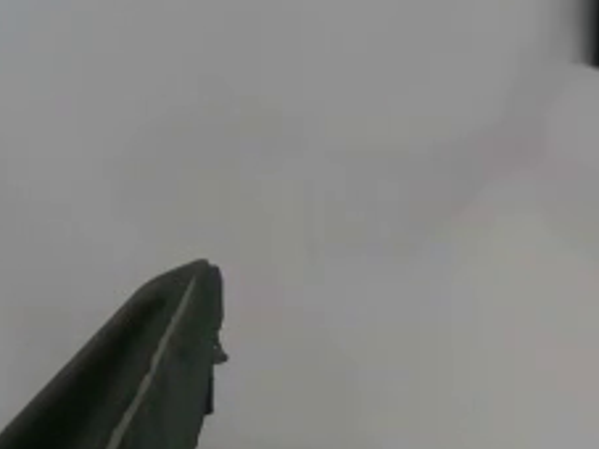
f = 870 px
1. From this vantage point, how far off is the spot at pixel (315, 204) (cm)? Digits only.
38
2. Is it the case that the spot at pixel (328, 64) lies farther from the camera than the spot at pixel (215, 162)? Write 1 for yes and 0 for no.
0
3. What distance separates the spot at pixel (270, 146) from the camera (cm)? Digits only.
36
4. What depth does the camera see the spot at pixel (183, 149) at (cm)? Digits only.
38
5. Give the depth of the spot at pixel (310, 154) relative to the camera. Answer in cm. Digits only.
36
